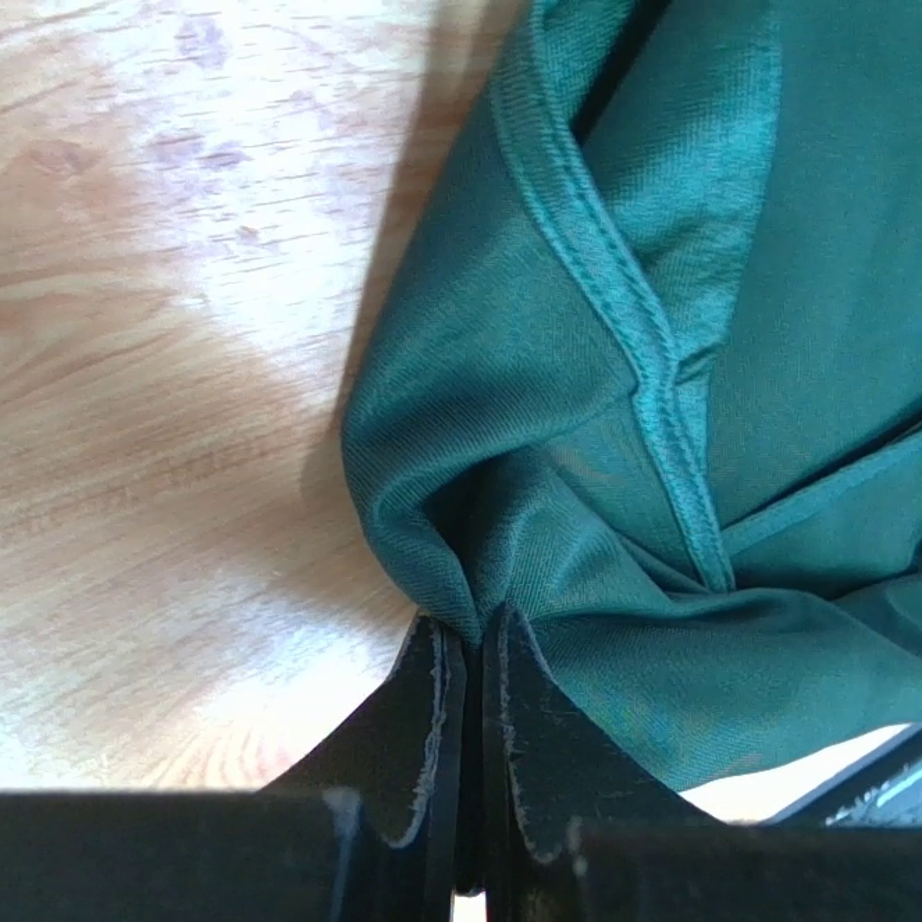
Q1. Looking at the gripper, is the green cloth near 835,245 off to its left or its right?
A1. Right, as far as I can tell.

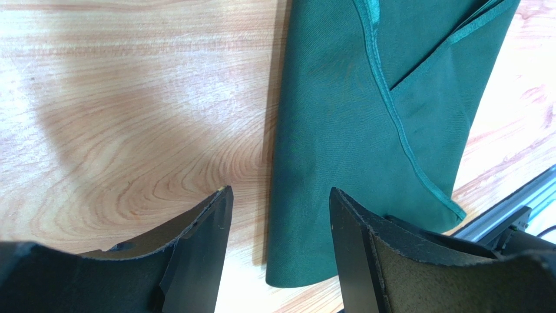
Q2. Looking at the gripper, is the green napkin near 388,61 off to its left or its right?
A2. Right, as far as I can tell.

